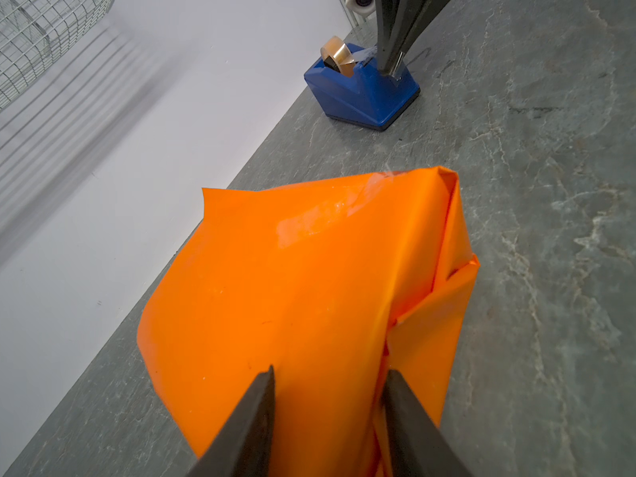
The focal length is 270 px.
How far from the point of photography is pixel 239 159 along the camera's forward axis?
546 mm

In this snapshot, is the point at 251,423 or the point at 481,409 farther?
the point at 481,409

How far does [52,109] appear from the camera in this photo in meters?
0.39

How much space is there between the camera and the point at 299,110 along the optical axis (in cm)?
52.1

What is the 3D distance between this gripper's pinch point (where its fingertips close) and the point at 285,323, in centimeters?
3.0

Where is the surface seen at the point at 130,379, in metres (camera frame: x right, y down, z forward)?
(-0.229, 0.160, 0.336)

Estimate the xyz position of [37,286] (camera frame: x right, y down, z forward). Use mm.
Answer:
(-421, 66, 414)

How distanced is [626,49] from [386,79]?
174mm

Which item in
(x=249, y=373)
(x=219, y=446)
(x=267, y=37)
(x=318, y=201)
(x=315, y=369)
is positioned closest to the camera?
(x=219, y=446)

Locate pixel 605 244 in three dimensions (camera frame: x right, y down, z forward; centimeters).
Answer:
(14.0, 0.3, 12.7)

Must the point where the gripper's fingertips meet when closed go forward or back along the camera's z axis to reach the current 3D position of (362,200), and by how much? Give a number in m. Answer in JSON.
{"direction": "forward", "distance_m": 0.033}

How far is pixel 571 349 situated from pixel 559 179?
9.5 cm

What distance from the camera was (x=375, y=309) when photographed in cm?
8.9

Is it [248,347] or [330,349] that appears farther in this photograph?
[248,347]

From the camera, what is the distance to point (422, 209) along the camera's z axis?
0.10 meters

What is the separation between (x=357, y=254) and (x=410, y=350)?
3.8 cm

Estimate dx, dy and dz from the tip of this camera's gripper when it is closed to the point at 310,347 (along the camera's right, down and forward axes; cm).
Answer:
(-0.4, -1.2, 0.4)

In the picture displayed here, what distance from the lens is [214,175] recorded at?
52.4 centimetres

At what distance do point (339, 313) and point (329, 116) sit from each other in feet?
1.19

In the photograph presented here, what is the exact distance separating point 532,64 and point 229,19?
0.51 meters

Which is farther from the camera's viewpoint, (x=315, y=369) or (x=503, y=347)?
(x=503, y=347)

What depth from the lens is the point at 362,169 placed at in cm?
28.3

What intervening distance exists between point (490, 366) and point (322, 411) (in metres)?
0.09

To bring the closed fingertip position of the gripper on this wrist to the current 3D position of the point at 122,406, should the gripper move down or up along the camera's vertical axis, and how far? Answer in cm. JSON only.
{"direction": "down", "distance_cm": 12.9}

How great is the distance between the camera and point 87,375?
1.379 ft

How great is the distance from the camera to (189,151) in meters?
0.50

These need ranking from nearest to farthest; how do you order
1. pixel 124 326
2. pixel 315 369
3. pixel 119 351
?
pixel 315 369 < pixel 119 351 < pixel 124 326
